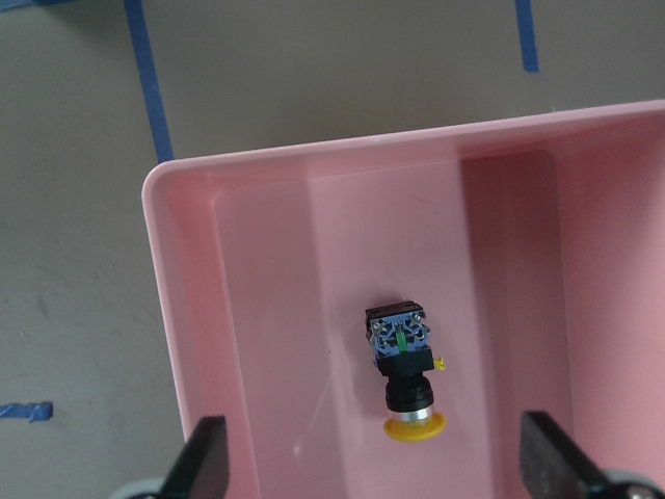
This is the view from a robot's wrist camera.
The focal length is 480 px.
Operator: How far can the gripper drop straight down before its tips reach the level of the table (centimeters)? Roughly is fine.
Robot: About 15 centimetres.
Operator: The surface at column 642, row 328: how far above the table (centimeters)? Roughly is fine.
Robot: About 6 centimetres.
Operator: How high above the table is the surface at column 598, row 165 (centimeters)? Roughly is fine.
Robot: About 4 centimetres.
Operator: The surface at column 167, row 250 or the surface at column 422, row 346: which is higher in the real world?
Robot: The surface at column 167, row 250.
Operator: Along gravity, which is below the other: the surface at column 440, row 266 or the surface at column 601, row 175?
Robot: The surface at column 440, row 266.
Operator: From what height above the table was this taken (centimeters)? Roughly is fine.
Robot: About 30 centimetres.
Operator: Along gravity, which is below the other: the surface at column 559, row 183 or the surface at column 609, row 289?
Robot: The surface at column 559, row 183.
